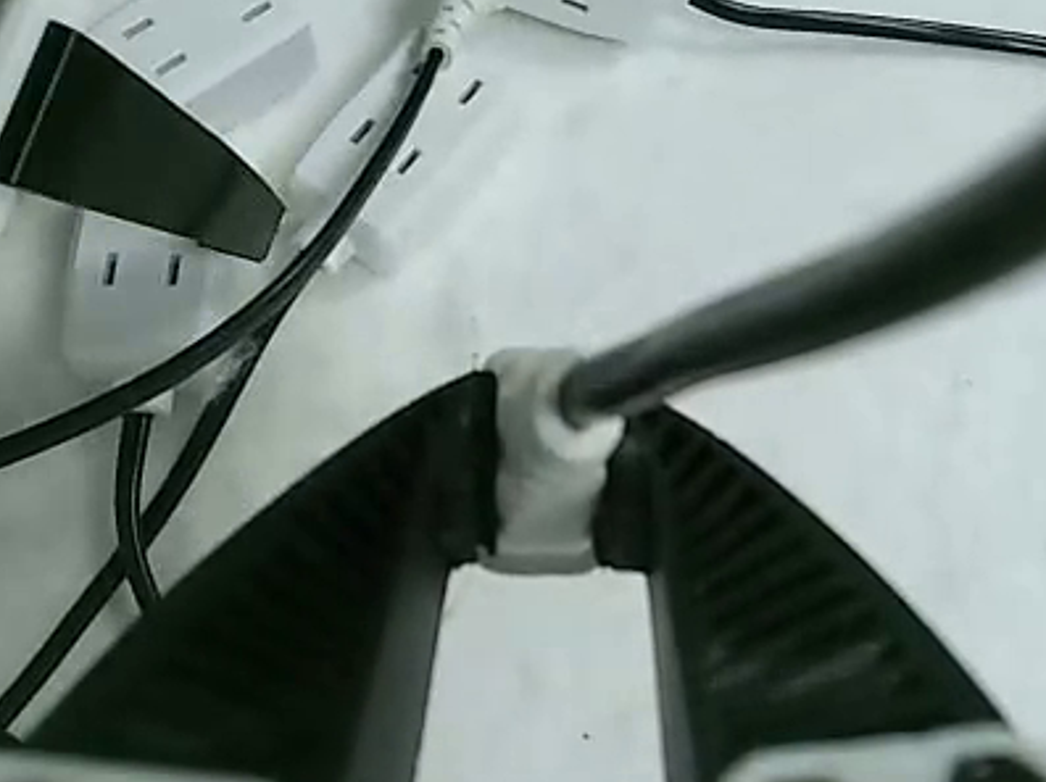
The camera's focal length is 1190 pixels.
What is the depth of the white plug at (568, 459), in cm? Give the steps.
Real span ≈ 1.1 cm
Endpoints: (500, 461), (608, 459)
Span in pixels = sqrt((608 - 500)^2 + (461 - 459)^2) = 108 px
Distance = focal length * real span / span in pixels = 1190 * 1.1 / 108 = 12.1 cm
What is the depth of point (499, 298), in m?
0.259
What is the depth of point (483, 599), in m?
0.227
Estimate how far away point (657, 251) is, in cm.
26.9
